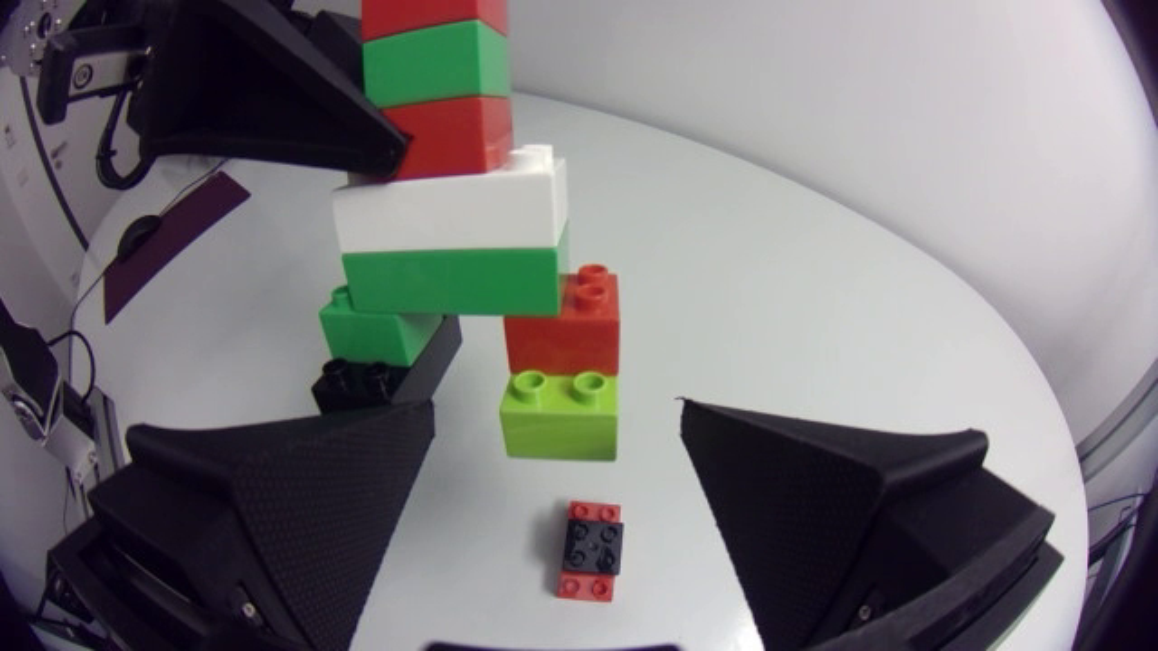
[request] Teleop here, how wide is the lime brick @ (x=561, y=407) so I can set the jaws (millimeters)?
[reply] 31 millimeters or so.
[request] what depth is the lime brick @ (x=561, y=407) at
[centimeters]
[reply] About 10.9 centimeters from the camera.
